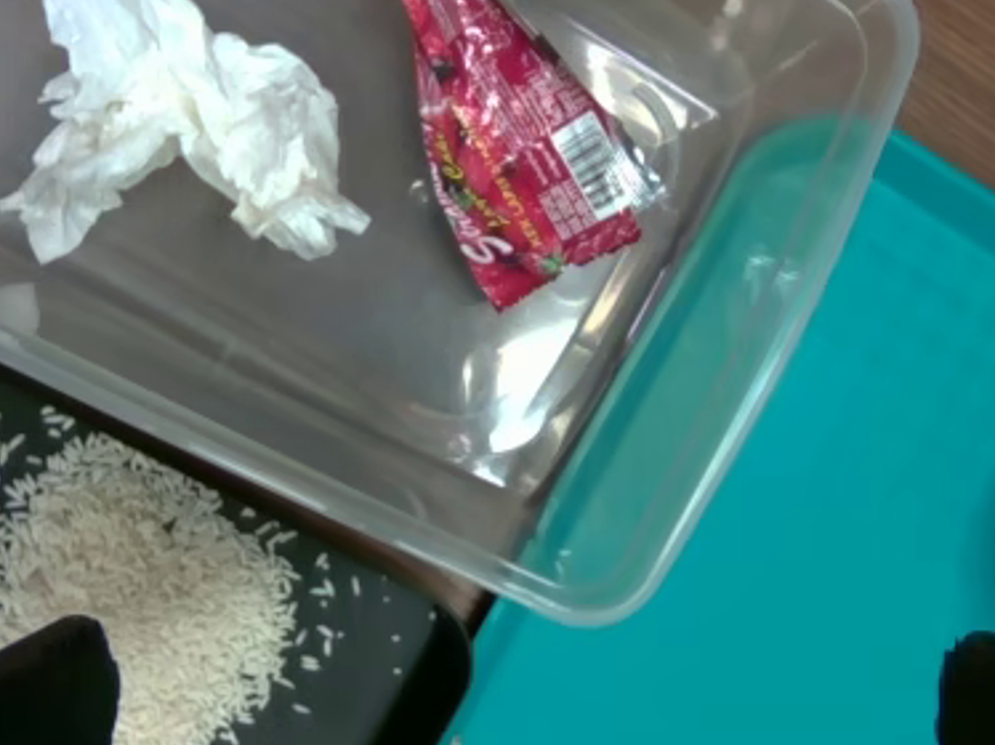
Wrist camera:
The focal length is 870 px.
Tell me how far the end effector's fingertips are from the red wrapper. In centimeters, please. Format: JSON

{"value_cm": 21.2}

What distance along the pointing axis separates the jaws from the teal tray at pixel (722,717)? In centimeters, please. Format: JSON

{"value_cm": 17.0}

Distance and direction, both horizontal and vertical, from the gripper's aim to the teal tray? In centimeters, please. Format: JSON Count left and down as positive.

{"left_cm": -7.5, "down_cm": 20.0}

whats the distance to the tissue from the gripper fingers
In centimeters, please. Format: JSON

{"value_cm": 20.9}

